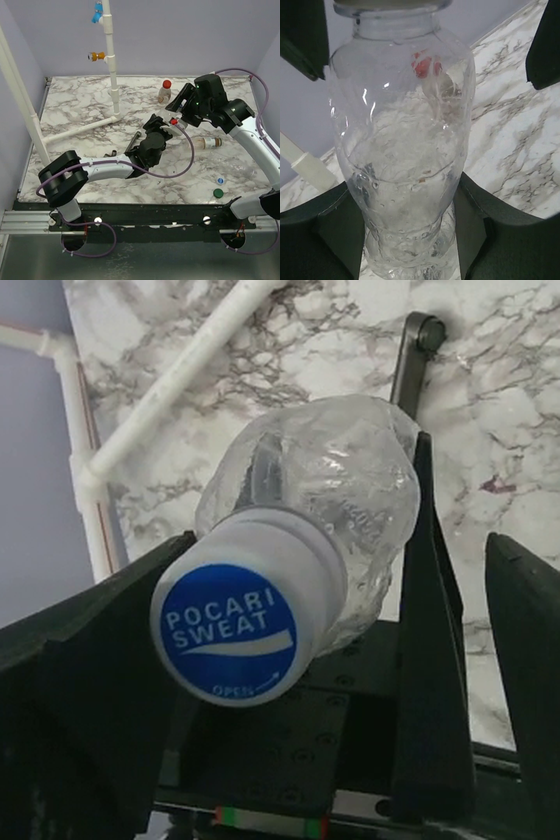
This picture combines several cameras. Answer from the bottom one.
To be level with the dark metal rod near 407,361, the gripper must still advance 24.9 cm.
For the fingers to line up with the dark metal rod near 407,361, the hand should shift 3.5 cm to the right.
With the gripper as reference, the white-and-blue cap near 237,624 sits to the left.
